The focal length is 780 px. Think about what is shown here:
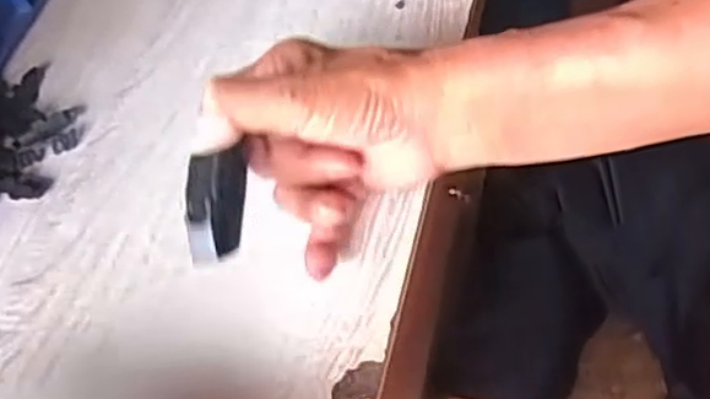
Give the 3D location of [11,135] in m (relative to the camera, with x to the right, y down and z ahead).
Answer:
(-0.192, -0.040, 0.502)

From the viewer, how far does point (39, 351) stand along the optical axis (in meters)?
0.435

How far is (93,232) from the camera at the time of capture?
0.462 metres

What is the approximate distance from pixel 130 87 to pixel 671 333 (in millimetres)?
423

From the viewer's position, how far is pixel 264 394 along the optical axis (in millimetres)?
397

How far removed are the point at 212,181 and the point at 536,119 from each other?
148 millimetres

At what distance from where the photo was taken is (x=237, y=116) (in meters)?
0.352

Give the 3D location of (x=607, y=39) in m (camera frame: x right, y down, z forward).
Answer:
(0.117, -0.073, 0.344)

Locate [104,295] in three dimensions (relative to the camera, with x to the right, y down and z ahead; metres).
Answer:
(-0.122, 0.046, 0.443)

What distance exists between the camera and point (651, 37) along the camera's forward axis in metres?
0.340

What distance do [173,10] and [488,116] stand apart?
0.270 m

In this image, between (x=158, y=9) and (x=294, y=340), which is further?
(x=158, y=9)

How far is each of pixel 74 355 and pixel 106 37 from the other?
0.699 feet

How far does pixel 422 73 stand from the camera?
352mm

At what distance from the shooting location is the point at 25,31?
0.544 meters

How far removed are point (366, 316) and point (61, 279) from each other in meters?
0.163

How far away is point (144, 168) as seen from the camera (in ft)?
1.553

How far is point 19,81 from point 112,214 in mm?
128

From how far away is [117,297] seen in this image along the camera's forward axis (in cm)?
44.1
